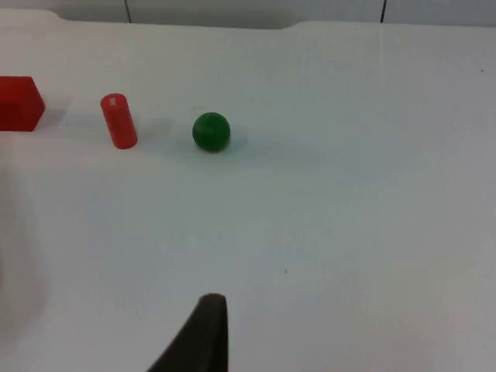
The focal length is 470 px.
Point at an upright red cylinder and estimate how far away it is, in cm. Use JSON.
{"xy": [118, 121], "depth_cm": 52.9}
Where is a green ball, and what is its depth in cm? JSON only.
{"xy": [210, 131], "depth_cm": 52.9}
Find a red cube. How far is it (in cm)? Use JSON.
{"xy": [19, 102], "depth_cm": 55.8}
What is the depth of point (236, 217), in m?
0.49
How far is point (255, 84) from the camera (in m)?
0.64
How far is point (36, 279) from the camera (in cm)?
44.6
